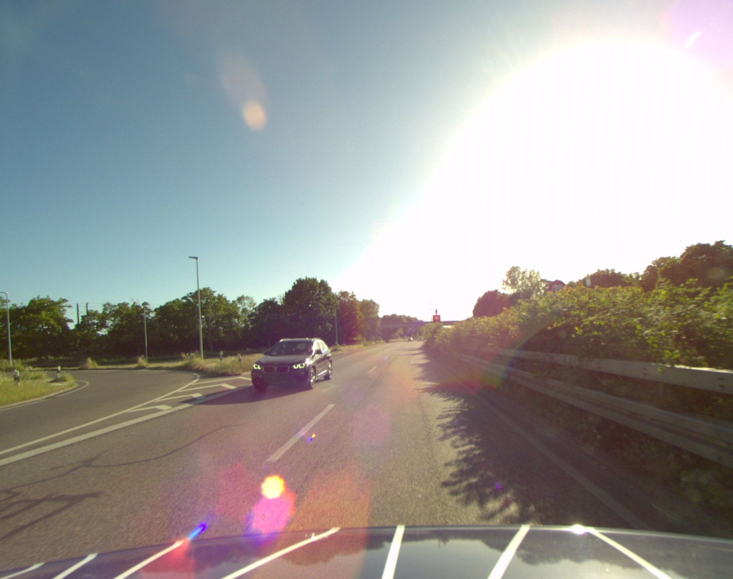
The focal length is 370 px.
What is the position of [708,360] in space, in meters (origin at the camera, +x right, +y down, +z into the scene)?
(4.07, 0.82, 3.92)

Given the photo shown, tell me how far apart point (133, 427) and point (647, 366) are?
900cm

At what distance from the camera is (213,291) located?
75.1 meters

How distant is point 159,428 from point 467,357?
10649mm

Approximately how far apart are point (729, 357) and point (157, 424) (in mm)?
9500

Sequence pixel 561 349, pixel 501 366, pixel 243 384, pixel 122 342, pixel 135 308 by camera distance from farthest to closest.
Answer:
pixel 122 342, pixel 135 308, pixel 243 384, pixel 501 366, pixel 561 349

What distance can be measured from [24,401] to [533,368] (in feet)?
59.2

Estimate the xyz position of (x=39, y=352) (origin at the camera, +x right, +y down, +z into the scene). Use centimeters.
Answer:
(-5267, 1087, 6489)

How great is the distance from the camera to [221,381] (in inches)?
628

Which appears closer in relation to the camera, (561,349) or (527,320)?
(561,349)

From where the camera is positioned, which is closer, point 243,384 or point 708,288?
point 243,384

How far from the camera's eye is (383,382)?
13.5m

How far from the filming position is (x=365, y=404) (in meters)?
9.16

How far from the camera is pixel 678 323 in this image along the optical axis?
4.38m

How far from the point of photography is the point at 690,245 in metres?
55.6

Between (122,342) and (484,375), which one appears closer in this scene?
(484,375)

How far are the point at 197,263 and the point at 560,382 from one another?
3077 centimetres

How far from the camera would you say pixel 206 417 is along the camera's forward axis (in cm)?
825

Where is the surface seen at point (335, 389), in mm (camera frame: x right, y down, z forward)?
(-961, 3324, 11895)

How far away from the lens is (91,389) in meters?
19.1

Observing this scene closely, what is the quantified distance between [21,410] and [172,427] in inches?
359

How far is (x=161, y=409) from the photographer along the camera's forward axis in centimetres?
966

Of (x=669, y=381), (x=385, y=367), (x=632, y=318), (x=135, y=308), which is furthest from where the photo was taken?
(x=135, y=308)
